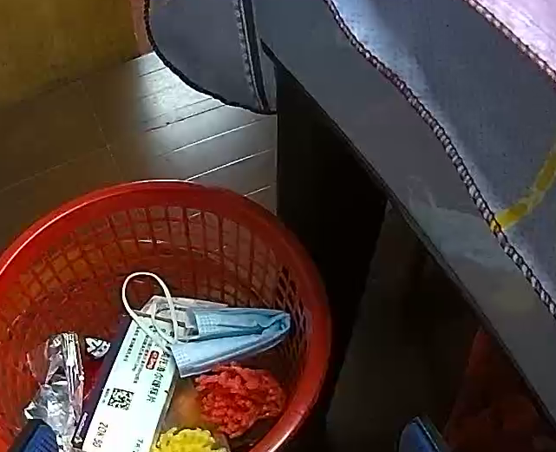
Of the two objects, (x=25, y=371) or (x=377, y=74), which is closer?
(x=377, y=74)

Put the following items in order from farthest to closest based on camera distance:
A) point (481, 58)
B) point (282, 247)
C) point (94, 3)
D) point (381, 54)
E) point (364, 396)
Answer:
point (94, 3) → point (364, 396) → point (282, 247) → point (381, 54) → point (481, 58)

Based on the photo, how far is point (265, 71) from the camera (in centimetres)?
33.8

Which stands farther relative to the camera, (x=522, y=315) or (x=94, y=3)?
(x=94, y=3)

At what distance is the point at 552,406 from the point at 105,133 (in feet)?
4.107

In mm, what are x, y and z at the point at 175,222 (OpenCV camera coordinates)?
(-67, -3, 348)

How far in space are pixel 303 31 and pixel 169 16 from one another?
0.085 m

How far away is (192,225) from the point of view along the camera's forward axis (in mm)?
347

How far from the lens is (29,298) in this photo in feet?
1.012

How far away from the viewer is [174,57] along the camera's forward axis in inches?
12.03

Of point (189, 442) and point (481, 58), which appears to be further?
point (189, 442)

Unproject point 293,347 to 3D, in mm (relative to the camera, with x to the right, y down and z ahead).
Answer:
(10, 71, 310)

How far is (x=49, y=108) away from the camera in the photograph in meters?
1.342

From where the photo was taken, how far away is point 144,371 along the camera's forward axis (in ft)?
0.966

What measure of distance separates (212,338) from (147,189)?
103 millimetres

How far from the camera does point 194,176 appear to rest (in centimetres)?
114.7

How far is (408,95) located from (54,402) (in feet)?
0.851

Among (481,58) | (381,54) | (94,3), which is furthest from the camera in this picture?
(94,3)

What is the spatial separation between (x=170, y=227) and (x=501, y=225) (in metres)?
0.247

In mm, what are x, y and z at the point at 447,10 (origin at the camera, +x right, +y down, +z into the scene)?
(51, -65, 145)

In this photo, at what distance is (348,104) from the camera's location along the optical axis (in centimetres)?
23.4

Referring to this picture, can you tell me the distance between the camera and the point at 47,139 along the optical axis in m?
1.250

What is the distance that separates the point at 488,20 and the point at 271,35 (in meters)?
0.169
